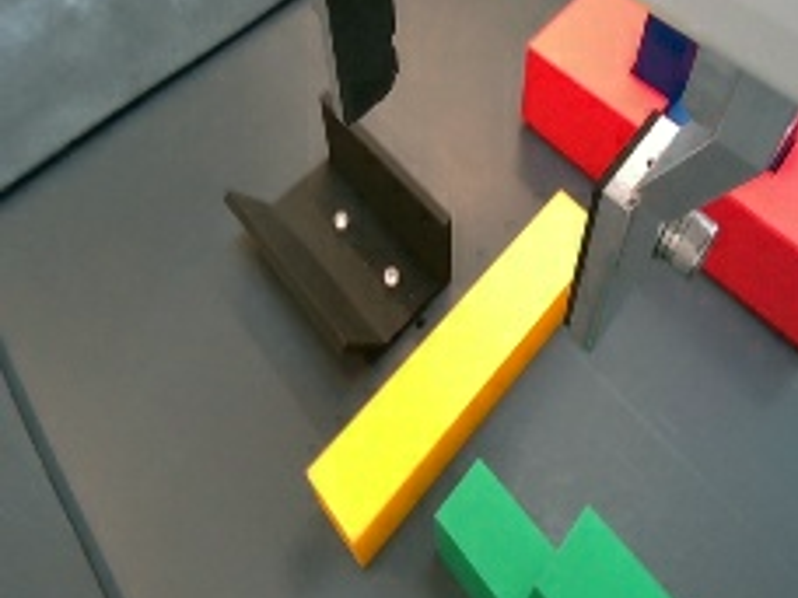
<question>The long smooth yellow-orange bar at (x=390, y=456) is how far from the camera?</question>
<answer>0.273 meters.</answer>
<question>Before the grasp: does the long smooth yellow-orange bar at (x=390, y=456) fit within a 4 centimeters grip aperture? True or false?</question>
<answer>False.</answer>
